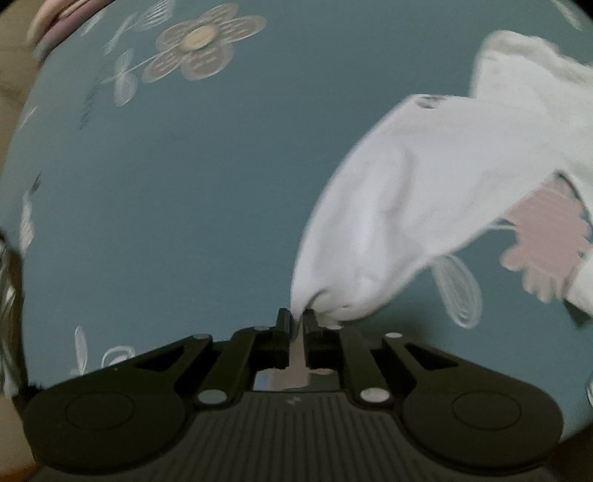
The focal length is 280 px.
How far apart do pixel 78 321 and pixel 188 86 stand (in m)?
0.36

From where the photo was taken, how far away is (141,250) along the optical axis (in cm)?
28.2

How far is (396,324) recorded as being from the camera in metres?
0.20

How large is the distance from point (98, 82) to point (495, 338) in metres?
0.68

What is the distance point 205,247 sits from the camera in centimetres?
26.3

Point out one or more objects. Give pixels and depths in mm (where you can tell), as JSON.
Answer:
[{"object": "white T-shirt", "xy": [400, 208]}, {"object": "teal flowered bedsheet", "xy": [185, 193], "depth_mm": 273}]

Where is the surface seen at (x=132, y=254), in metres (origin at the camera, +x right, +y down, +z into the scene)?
(-0.191, 0.008, 0.285)

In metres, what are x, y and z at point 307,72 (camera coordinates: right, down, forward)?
(0.013, -0.186, 0.253)

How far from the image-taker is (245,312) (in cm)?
24.9

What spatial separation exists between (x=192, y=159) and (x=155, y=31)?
31.0 centimetres

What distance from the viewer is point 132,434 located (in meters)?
0.04

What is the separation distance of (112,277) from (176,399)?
0.30 meters

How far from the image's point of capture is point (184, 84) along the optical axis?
0.947ft

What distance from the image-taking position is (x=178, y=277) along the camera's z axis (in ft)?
0.88

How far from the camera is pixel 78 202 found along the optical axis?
1.049 ft

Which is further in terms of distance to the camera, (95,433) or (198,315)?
(198,315)

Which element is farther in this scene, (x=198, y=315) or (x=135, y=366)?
(x=198, y=315)
